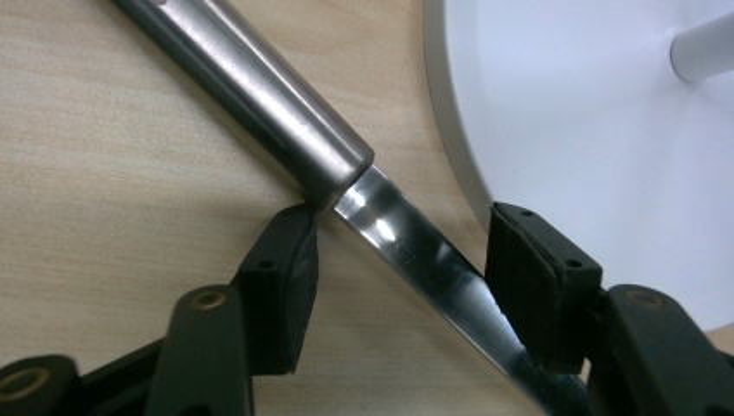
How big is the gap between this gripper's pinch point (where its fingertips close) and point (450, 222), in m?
0.021

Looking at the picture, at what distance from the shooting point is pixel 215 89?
0.095 m

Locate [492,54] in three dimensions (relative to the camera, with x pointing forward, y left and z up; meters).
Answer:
(0.118, -0.039, 0.048)

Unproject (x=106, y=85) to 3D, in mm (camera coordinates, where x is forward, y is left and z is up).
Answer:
(95, 66, 31)

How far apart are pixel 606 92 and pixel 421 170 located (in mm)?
74

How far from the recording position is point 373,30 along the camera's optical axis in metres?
0.116

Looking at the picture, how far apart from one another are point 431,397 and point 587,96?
115 millimetres

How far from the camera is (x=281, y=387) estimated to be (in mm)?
108

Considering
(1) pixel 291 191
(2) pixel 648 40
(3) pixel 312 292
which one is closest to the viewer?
(3) pixel 312 292

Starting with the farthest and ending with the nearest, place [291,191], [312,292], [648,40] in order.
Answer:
1. [648,40]
2. [291,191]
3. [312,292]

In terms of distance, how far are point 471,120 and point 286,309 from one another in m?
0.080

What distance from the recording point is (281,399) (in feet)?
0.355

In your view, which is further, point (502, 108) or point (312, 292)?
point (502, 108)

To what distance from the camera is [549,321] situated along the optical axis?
0.072m

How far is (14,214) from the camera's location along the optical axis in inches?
3.52

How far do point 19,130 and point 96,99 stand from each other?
0.018 metres

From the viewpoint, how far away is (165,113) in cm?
9.9

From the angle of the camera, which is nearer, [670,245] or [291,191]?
[291,191]

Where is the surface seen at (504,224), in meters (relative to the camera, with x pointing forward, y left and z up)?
(0.088, -0.032, -0.004)

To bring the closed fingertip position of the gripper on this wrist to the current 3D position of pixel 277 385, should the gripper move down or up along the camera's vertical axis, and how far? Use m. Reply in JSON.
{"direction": "down", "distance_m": 0.044}

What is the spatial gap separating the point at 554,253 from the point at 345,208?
0.055 m

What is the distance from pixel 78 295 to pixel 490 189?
0.116m

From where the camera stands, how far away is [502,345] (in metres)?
0.105

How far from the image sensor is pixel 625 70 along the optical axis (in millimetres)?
135

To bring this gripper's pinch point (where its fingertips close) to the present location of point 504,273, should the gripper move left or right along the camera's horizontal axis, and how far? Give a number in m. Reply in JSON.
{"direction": "right", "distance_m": 0.023}

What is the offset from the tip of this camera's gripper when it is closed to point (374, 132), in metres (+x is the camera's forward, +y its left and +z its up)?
(0.003, 0.007, 0.031)

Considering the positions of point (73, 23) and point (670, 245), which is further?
point (670, 245)
